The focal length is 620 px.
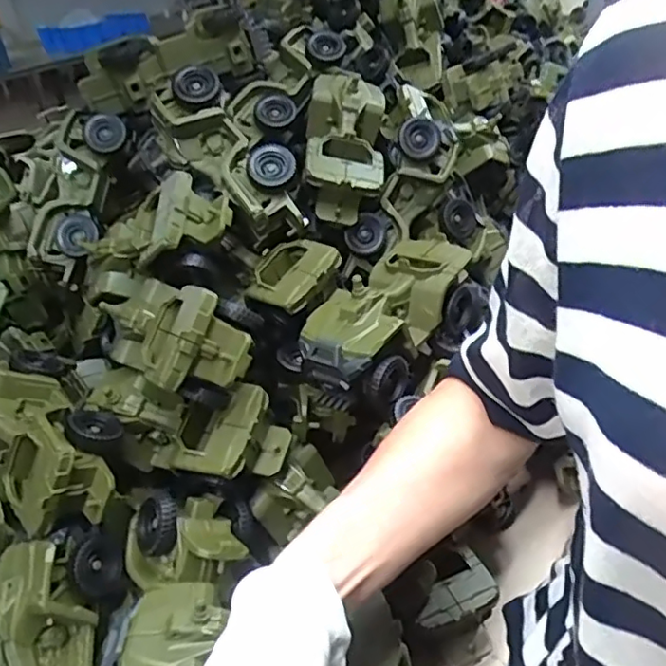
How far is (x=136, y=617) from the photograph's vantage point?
0.401 meters

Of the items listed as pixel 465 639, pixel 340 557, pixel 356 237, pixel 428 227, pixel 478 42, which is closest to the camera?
pixel 340 557

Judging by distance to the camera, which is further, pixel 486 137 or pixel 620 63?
pixel 486 137

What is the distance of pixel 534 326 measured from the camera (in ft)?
1.039

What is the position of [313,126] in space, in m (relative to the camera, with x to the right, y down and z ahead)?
(-0.021, -0.220, 0.658)

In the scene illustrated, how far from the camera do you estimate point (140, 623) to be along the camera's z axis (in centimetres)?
39.6

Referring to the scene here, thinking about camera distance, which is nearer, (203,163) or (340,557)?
(340,557)

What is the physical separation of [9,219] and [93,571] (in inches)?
18.10

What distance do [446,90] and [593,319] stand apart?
62.3 cm

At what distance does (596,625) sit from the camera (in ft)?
0.839

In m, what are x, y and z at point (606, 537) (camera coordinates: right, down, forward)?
(0.105, 0.079, 0.238)

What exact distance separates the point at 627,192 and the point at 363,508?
0.213 metres

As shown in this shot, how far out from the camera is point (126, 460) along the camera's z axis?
52.7 cm

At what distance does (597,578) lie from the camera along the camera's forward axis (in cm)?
24.9

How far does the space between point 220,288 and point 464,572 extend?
1.046 ft

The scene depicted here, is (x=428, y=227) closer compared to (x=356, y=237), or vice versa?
(x=356, y=237)

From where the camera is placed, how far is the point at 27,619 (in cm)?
43.9

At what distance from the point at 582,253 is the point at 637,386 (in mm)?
62

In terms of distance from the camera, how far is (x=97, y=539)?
0.481 meters

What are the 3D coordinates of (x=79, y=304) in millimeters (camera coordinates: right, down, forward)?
(-294, -33, 714)

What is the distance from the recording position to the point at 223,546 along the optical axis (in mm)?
436

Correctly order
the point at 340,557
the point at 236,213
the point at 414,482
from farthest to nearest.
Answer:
the point at 236,213
the point at 414,482
the point at 340,557

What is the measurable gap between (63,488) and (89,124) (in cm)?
37.4
